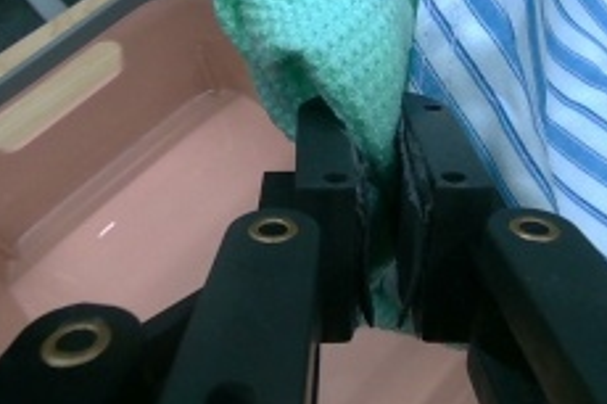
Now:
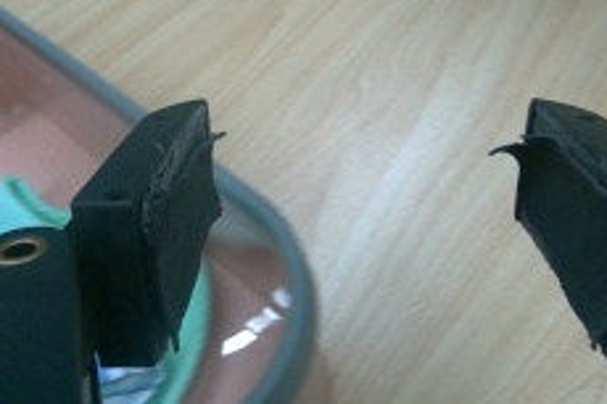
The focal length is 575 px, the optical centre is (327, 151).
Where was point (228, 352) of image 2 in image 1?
hidden
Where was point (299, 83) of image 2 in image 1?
hidden
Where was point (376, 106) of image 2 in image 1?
hidden
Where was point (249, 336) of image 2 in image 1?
hidden
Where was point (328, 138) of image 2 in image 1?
hidden
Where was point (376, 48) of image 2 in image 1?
hidden
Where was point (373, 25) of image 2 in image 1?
hidden
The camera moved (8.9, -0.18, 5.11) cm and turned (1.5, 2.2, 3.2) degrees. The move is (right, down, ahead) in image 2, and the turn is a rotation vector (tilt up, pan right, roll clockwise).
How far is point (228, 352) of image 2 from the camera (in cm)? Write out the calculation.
Same point in image 1: hidden, so can't triangulate
Depth ≈ 21.7 cm
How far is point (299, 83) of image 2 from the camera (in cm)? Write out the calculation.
Same point in image 1: hidden, so can't triangulate
Depth ≈ 29.8 cm
